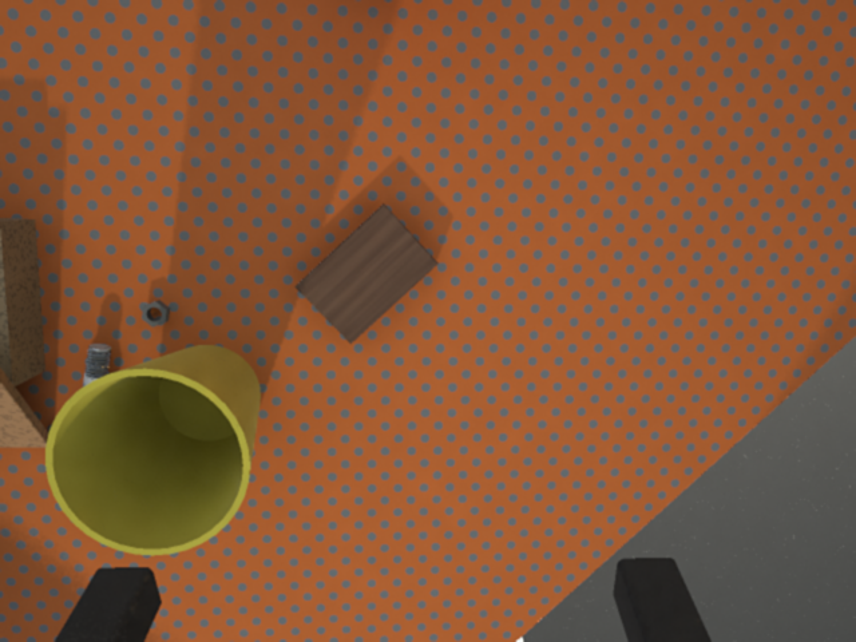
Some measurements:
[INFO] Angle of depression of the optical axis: 78°
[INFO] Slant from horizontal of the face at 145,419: 83°
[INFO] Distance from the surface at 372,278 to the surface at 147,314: 13 cm
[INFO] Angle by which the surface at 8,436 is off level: 40°
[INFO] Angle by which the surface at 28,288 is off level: 90°
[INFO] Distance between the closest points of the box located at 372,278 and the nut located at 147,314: 7 cm
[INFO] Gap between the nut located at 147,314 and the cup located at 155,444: 2 cm
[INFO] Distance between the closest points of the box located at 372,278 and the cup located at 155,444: 5 cm
